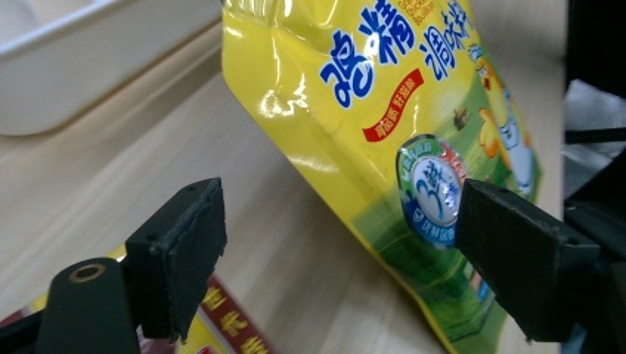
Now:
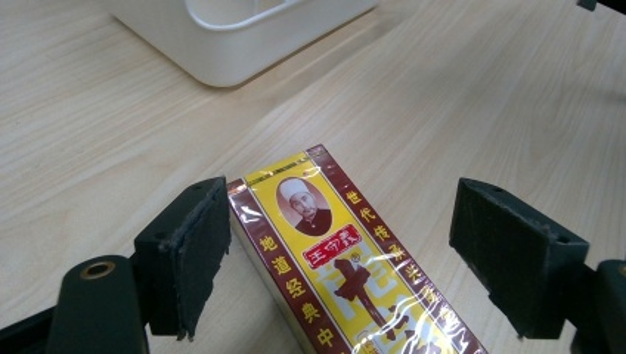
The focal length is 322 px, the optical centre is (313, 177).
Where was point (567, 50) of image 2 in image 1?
[485, 27]
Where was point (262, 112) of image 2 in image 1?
[99, 163]
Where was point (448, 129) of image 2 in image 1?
hidden
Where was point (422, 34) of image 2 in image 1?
hidden
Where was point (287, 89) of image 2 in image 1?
[139, 121]
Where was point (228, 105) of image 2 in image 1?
[45, 159]
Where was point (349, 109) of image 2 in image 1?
[227, 139]
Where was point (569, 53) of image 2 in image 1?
[486, 31]
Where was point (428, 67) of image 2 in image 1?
hidden
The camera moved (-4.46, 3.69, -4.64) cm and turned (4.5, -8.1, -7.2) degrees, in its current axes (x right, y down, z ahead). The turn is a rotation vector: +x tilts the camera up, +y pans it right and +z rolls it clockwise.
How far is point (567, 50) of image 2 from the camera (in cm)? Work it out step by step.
In image 1: (485, 27)
Lens distortion: small
Without the rotation = (485, 27) rotated by (-4.5, 8.1, 7.2) degrees = (560, 71)
Disparity in y = 71 − 50 = 21 px
Pixels from centre = 71 − 177 = -106 px
Depth = (focal length × move down − pixels from centre × move ahead) / disparity = (322 × 3.69 − (-106) × (-4.64)) / 21 = (1188.18 − 491.84) / 21 = 696.34 / 21 = 33.2 cm
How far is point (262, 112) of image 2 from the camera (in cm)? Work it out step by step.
In image 1: (99, 163)
Lens distortion: small
Without the rotation = (99, 163) rotated by (-4.5, 8.1, 7.2) degrees = (161, 167)
Disparity in x = 161 − 262 = -101 px
Pixels from centre = 161 − 313 = -152 px
Depth = (focal length × move right − pixels from centre × move ahead) / disparity = (322 × (-4.46) − (-152) × (-4.64)) / (-101) = (-1436.12 − 705.28) / (-101) = -2141.4 / (-101) = 21.2 cm
